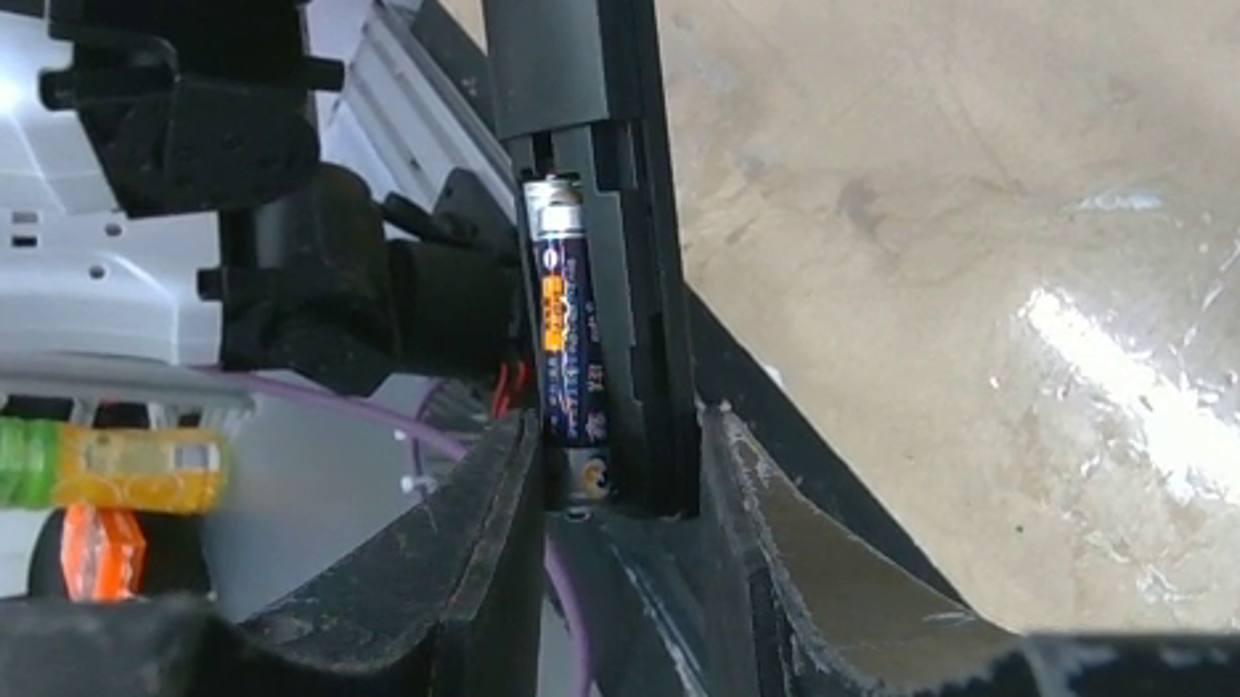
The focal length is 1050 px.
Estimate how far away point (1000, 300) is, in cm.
30.9
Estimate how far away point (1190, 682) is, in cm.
3.2
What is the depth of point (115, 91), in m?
0.286
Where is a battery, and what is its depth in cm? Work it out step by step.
Position in the image: (570, 343)
Endpoints: (554, 176), (583, 500)
Size in the image = √((583 - 554)² + (500 - 176)²) = 325 px
Physical size ≈ 4.3 cm
Depth = focal length · physical size / size in the image = 1050 · 4.3 / 325 = 13.9 cm
